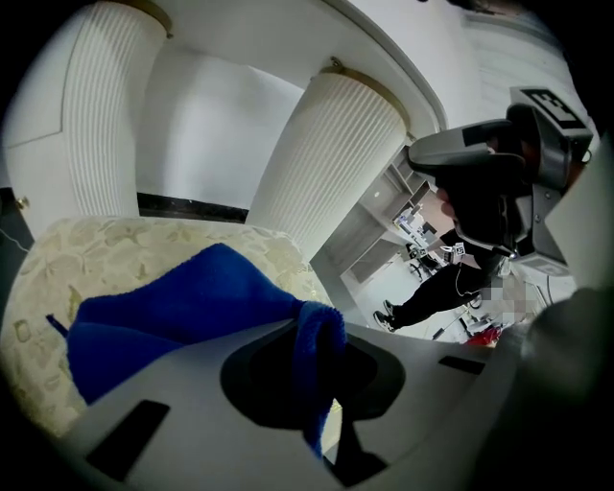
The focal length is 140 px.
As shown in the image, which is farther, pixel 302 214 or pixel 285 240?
pixel 302 214

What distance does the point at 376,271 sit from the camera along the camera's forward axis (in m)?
1.428

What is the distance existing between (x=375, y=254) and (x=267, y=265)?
1.475 m

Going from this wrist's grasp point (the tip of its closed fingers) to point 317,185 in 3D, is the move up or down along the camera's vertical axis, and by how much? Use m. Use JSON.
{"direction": "up", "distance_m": 0.192}

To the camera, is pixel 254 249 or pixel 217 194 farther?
pixel 217 194

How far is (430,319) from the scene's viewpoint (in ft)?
6.454

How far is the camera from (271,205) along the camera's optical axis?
36.0cm

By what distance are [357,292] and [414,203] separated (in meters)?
1.131

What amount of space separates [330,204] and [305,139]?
16.0 cm

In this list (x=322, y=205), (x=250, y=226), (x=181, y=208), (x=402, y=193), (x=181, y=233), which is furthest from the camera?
(x=402, y=193)

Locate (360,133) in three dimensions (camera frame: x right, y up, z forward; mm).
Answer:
(105, 224, 235)

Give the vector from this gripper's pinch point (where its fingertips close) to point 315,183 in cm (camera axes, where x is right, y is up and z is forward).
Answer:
(1.1, 19.5, 20.0)

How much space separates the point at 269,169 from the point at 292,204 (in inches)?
4.71

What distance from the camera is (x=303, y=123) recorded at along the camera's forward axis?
252mm

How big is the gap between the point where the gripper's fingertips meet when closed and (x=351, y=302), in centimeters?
84.5

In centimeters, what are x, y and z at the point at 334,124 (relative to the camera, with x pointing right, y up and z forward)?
(5.3, 23.9, 23.0)

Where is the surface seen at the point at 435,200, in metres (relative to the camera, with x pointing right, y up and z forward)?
(3.712, 1.330, 3.294)

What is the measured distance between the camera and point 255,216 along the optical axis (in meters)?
0.408

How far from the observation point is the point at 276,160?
0.320m

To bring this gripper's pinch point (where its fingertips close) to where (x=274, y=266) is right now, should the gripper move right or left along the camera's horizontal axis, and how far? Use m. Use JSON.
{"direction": "left", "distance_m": 0.042}

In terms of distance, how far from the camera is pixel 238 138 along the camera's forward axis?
1.689 feet

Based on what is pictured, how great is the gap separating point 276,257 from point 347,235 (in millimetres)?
935

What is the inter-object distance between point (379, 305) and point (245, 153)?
5.803ft

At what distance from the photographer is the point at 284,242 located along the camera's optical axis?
0.630 ft

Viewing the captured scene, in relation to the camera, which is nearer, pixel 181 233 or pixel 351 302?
pixel 181 233

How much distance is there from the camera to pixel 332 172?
29.3cm

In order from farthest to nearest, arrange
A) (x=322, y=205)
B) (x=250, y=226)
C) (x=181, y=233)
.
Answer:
(x=322, y=205) → (x=250, y=226) → (x=181, y=233)
